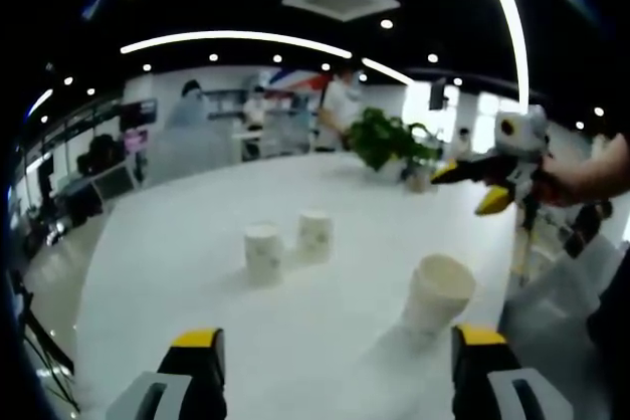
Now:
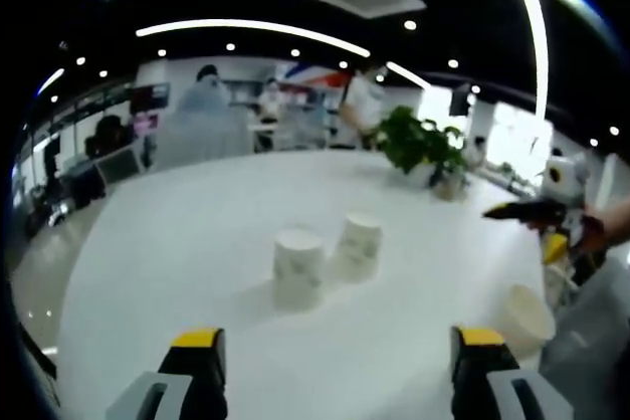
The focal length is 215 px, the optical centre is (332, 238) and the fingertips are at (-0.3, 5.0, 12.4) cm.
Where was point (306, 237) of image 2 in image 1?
[268, 229]
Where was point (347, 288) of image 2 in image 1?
[305, 269]
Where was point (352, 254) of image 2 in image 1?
[307, 241]
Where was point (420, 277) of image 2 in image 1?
[373, 258]
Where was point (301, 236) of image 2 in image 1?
[265, 228]
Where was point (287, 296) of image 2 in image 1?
[255, 278]
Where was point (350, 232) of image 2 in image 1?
[304, 223]
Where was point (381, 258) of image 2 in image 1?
[335, 244]
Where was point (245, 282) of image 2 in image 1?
[224, 271]
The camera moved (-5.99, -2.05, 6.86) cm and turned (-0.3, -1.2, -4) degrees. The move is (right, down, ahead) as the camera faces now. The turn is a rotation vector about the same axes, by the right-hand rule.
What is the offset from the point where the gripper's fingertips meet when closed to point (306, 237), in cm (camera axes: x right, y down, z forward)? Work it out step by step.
Match in image 1: (268, 229)
Lens distortion: too large to triangulate
Depth ≈ 23.3 cm
Right of the camera = (x - centre x) * depth / focal length = (306 - 332) * 23.3 / 215 = -2.8 cm
Down from the camera = (y - centre y) * depth / focal length = (237 - 238) * 23.3 / 215 = -0.1 cm
Offset = (right, down, depth) - fingertips = (-2.8, -0.1, 23.3) - (-0.3, 5.0, 12.4) = (-2.5, -5.1, 10.9) cm
Is that point where the fingertips would close? no
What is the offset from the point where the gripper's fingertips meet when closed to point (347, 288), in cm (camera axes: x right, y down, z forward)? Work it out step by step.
Match in image 1: (305, 269)
Lens distortion: small
Corrected for the turn = (305, 269) rotated by (0.3, 1.2, 4) degrees = (308, 266)
Shift in x = 308 - 347 = -39 px
Pixels from centre = 308 - 332 = -24 px
Depth = (focal length * move right - pixels from centre * move ahead) / shift = (215 * (-5.99) - (-24) * 6.86) / (-39) = (-1287.85 - (-164.64)) / (-39) = -1123.21 / (-39) = 28.8 cm
Right of the camera = (x - centre x) * depth / focal length = (347 - 332) * 28.8 / 215 = 2.0 cm
Down from the camera = (y - centre y) * depth / focal length = (288 - 238) * 28.8 / 215 = 6.7 cm
Offset = (right, down, depth) - fingertips = (2.0, 6.7, 28.8) - (-0.3, 5.0, 12.4) = (2.3, 1.7, 16.4) cm
Is that point where the fingertips would close? no
